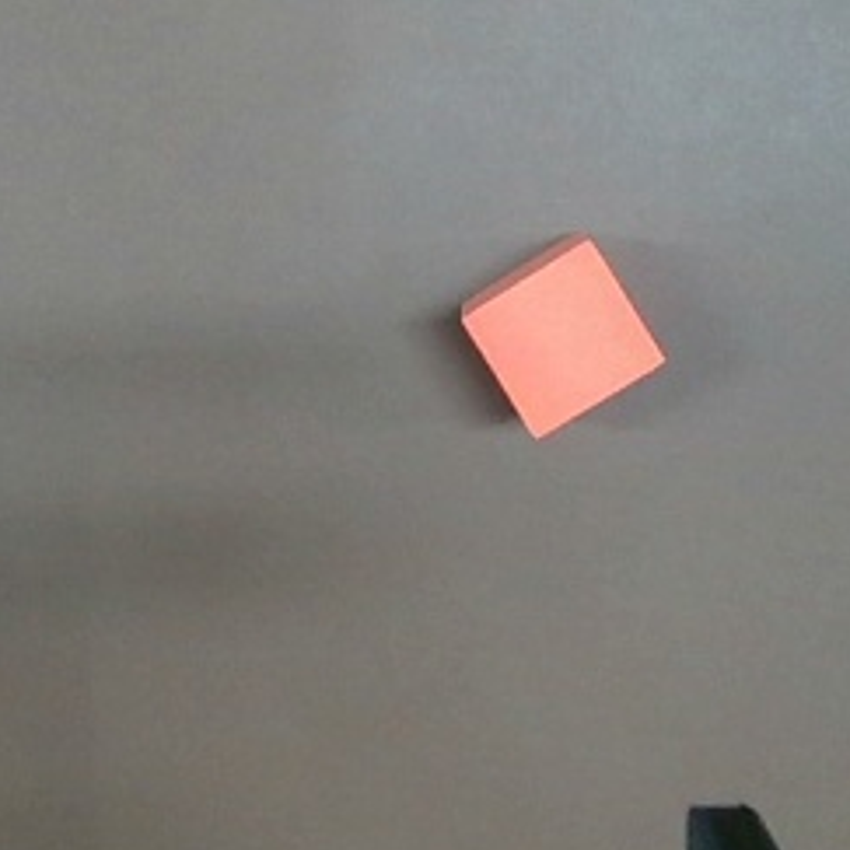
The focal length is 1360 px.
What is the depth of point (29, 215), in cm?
61.4
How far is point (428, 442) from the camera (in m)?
0.62
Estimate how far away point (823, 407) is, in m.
0.61
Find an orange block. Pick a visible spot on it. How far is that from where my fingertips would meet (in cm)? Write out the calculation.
Where the fingertips would meet: pixel (293, 831), depth ~ 16.4 cm
Orange block: pixel (557, 330), depth ~ 55.0 cm
Ahead = object depth - fingertip depth = 55.0 - 16.4 = 38.6 cm
Right of the fingertips ~ 8.2 cm
Down from the fingertips ~ -6.3 cm
Straight-line distance = sqrt(ahead**2 + right**2 + down**2) = sqrt(38.6**2 + 8.2**2 + (-6.3)**2) = 40.0 cm
